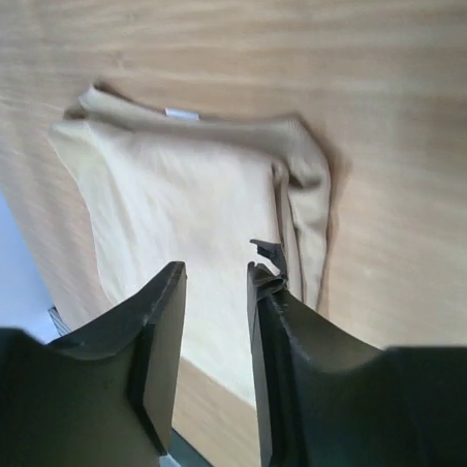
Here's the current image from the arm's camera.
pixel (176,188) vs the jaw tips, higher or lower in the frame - higher
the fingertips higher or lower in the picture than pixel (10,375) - higher
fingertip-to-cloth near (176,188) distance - 11 centimetres
